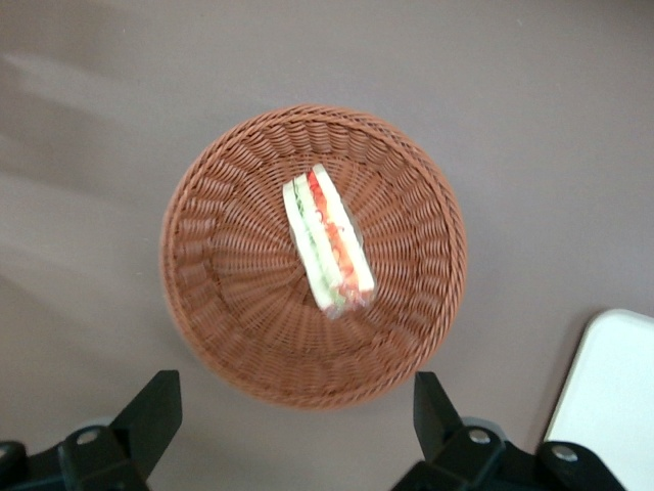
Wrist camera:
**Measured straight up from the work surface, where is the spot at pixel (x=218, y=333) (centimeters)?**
3.2 centimeters

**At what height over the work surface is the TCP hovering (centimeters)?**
27.1 centimeters

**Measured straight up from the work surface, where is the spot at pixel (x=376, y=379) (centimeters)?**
5.0 centimeters

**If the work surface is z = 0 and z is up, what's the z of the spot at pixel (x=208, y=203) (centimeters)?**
2.8 centimeters

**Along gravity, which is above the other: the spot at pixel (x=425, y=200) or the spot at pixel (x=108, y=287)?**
the spot at pixel (x=425, y=200)

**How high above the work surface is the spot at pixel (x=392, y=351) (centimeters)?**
3.4 centimeters

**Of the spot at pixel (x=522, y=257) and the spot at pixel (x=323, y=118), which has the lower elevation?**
the spot at pixel (x=522, y=257)

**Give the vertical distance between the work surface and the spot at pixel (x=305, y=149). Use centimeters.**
1.7 centimeters

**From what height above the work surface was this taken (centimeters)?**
43.0 centimeters

